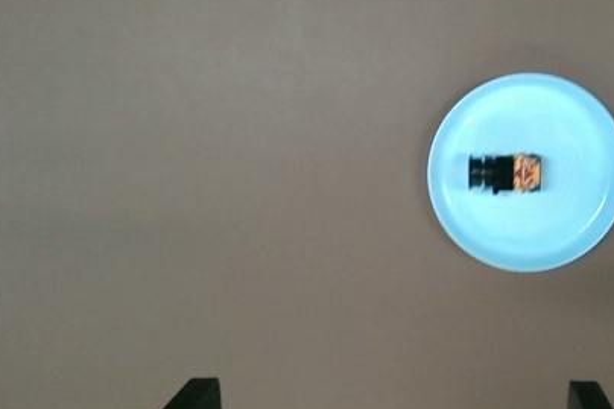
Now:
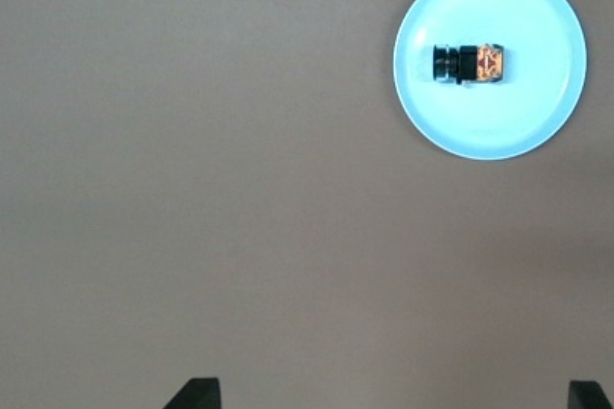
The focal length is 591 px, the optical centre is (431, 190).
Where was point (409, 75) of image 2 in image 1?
[444, 182]
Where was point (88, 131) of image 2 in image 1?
[124, 235]
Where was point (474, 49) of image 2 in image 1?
[511, 159]
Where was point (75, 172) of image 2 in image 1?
[109, 275]
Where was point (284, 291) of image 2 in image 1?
[314, 400]
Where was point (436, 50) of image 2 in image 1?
[472, 161]
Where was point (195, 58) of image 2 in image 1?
[230, 164]
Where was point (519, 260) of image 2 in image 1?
[559, 374]
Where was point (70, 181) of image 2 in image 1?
[104, 284]
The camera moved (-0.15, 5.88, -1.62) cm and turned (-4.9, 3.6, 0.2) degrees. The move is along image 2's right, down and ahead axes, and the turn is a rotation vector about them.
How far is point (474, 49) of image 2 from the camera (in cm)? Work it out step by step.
Same point in image 1: (511, 159)
Lens distortion: small
Without the rotation = (511, 159) rotated by (4.9, -3.6, -0.2) degrees = (474, 108)
Shift in y = 108 - 49 = 59 px
Pixels from centre = 108 - 190 = -82 px
Depth = (focal length * move down - pixels from centre * move ahead) / shift = (591 * 5.88 - (-82) * (-1.62)) / 59 = (3475.08 - 132.84) / 59 = 3342.24 / 59 = 56.6 cm
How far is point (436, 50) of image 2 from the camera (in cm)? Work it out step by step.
Same point in image 1: (472, 161)
Lens distortion: small
Without the rotation = (472, 161) rotated by (4.9, -3.6, -0.2) degrees = (435, 110)
Shift in y = 110 - 50 = 60 px
Pixels from centre = 110 - 190 = -80 px
Depth = (focal length * move down - pixels from centre * move ahead) / shift = (591 * 5.88 - (-80) * (-1.62)) / 60 = (3475.08 - 129.6) / 60 = 3345.48 / 60 = 55.8 cm
